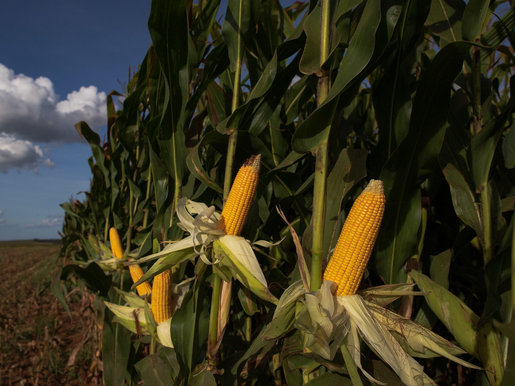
(1) Does the drooping leaf near (416, 162) or the plant stem near (319, 155) sit farther from the camera?
Solution: The drooping leaf
(2) closest to cam between the white husk near (418, 336) and the point at (402, 163)?
Solution: The white husk near (418, 336)
(3) How far is the yellow corn cob near (357, 240) from where the picture was taken?
Solution: Approx. 0.501 meters
(4) The plant stem near (319, 155) and the white husk near (418, 336): distance?
Solution: Approx. 0.289 meters
(5) the depth at the point at (414, 154)?
Solution: Approx. 0.619 meters
(6) What's the distance from my viewpoint to the point at (390, 249)?
Solution: Approx. 0.670 meters
